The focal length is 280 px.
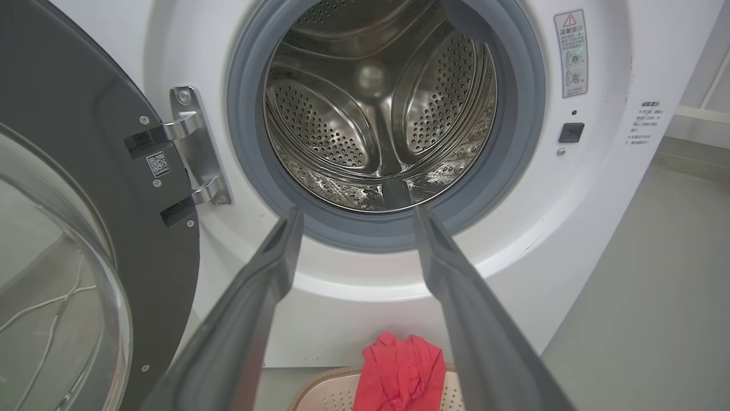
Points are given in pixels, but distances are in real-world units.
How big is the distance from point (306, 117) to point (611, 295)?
2.863 feet

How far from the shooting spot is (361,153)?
727 millimetres

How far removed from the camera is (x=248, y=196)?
13.89 inches

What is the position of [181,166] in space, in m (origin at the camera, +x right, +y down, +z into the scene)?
(-0.180, -0.030, 0.277)

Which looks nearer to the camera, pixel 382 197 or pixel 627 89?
pixel 627 89

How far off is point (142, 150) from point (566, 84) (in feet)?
1.342

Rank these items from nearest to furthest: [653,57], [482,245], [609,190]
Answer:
1. [653,57]
2. [609,190]
3. [482,245]

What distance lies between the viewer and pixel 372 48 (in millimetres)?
592

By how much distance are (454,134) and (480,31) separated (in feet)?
1.336

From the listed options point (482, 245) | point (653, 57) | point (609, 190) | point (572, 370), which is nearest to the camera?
point (653, 57)

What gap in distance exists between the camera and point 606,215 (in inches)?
13.40

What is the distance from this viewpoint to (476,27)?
0.957ft

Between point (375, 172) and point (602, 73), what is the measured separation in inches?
20.79

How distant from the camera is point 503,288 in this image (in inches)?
16.18

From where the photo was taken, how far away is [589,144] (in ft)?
1.010

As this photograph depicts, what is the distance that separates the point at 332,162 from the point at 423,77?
0.303 m

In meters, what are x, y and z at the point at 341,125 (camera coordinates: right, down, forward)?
(-0.051, -0.176, 0.692)

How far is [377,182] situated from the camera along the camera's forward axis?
0.733 metres

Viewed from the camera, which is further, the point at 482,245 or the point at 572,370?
the point at 572,370

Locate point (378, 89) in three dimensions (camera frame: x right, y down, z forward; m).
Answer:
(0.037, -0.244, 0.641)

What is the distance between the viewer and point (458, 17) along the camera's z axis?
292mm

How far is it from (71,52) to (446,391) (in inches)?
23.31

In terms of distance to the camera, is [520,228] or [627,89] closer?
[627,89]
